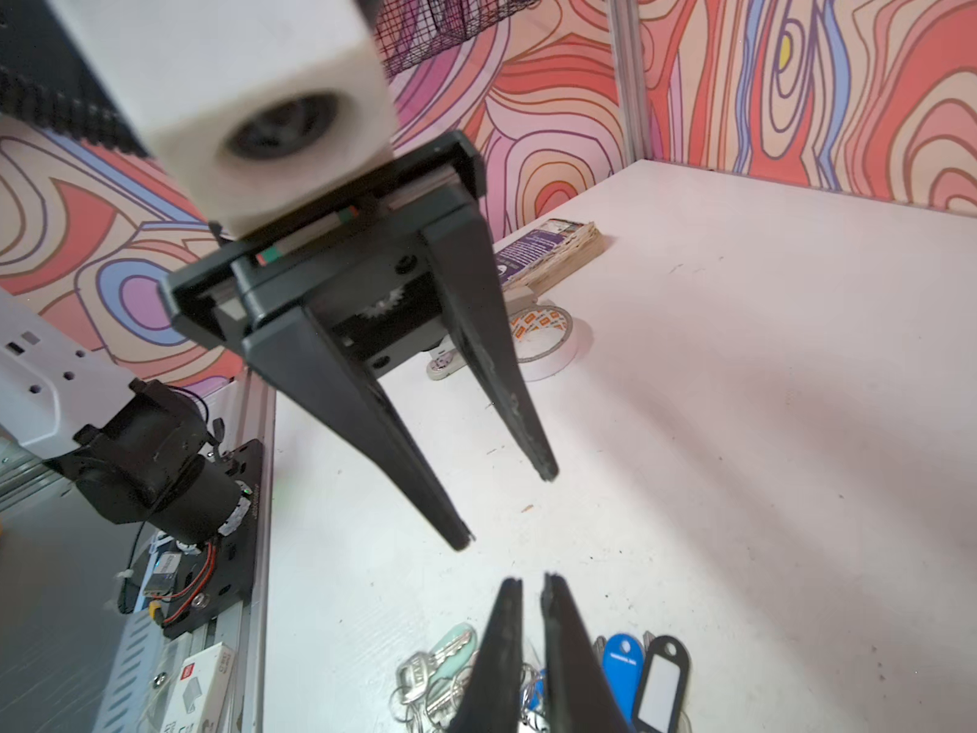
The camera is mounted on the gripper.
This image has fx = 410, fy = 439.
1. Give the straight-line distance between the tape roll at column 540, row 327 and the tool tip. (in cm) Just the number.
37.5
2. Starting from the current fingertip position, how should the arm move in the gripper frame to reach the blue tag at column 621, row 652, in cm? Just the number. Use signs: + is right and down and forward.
[5.6, 15.5, 7.7]
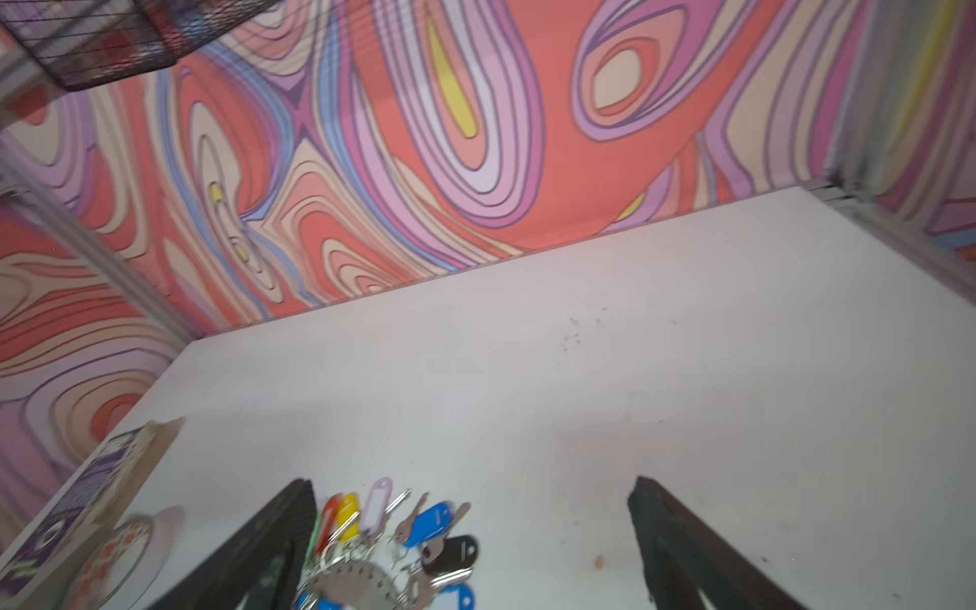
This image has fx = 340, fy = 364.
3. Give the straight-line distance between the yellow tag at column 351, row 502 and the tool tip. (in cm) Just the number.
30.4
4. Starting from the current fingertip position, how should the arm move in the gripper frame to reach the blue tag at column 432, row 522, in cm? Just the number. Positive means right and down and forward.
[-2.9, 20.7, 12.5]
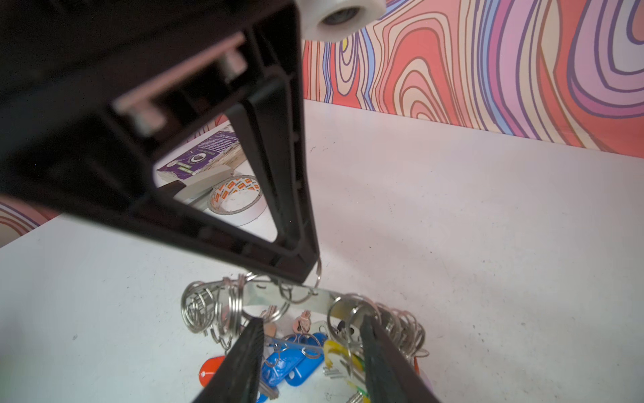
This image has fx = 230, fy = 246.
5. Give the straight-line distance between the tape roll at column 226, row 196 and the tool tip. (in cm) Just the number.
31.8
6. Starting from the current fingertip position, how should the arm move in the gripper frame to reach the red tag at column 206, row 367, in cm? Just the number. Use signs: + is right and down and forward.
[-9.4, 13.9, 6.3]
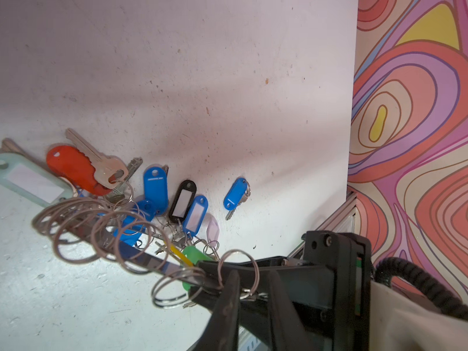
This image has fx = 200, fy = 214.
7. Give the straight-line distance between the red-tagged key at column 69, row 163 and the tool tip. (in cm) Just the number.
17.0
